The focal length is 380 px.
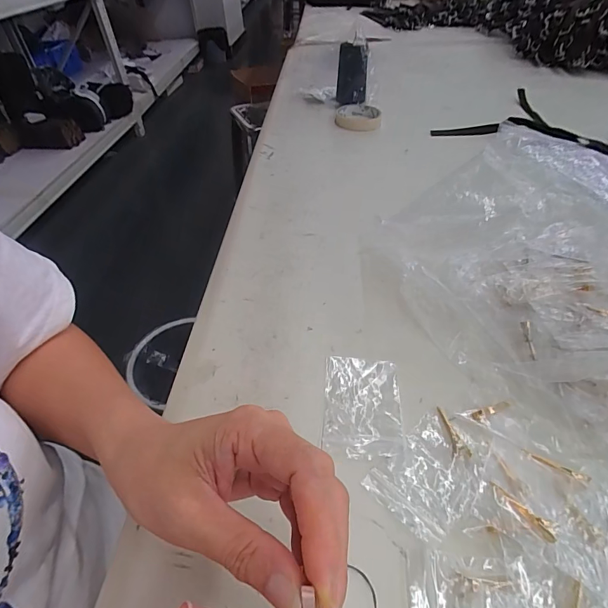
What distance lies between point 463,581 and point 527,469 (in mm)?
94

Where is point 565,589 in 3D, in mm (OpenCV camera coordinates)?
(149, 163, 219)

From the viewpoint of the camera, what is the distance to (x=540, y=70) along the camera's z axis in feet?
3.316

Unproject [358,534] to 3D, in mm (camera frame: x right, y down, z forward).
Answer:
(35, 148, 247)

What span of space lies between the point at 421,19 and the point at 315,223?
4.504 ft

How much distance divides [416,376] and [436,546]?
129 mm

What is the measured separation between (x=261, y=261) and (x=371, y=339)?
0.533 feet

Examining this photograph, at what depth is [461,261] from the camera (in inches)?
15.35

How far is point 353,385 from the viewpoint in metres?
0.324

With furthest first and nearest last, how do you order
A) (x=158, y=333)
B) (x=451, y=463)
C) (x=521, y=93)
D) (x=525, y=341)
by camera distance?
(x=158, y=333)
(x=521, y=93)
(x=525, y=341)
(x=451, y=463)

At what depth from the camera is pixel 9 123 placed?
2.164m

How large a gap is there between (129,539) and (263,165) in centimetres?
52.3

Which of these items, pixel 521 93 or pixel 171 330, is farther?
pixel 171 330

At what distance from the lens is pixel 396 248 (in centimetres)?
43.3

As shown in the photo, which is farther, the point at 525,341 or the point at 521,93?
the point at 521,93

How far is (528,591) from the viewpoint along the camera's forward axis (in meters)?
0.220

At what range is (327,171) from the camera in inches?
24.09

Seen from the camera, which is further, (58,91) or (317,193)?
(58,91)

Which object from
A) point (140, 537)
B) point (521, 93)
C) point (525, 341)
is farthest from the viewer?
point (521, 93)

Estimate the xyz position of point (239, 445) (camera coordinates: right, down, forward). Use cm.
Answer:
(-2.9, 6.3, 17.0)

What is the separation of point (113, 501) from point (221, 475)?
24.7 cm

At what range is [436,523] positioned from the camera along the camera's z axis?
0.248 m

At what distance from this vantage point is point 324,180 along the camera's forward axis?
582 millimetres
